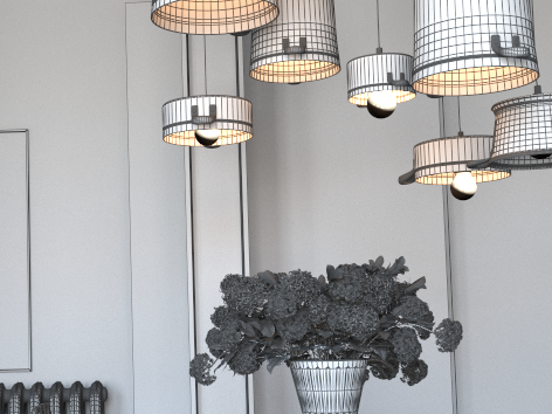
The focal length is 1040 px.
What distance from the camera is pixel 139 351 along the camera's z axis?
539cm

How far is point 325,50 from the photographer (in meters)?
3.62

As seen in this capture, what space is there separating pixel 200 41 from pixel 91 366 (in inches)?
72.1

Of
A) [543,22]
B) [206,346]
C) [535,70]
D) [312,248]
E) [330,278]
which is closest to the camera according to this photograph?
[535,70]

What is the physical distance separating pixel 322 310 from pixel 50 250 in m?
2.94

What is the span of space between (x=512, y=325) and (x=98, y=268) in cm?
225

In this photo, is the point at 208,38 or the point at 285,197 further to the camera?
the point at 285,197

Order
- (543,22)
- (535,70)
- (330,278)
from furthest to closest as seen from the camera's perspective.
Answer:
1. (543,22)
2. (330,278)
3. (535,70)

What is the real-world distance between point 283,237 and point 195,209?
653mm

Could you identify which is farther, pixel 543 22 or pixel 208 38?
pixel 543 22

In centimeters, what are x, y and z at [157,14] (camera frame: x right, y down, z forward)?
(-39, -64, 344)

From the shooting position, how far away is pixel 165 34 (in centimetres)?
560

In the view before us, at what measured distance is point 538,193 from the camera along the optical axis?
19.1ft

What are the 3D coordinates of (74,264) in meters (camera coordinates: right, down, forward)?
(-1.10, 0.32, 5.59)

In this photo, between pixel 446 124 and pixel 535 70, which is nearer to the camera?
pixel 535 70

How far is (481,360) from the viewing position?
5686 millimetres

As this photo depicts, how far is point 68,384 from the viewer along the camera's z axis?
217 inches

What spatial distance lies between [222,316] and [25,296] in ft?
8.49

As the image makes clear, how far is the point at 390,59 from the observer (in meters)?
3.13

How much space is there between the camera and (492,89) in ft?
9.41

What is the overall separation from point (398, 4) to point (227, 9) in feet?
7.61

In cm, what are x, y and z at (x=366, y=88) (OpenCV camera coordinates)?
(26, -35, 313)

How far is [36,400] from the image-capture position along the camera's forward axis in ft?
16.9
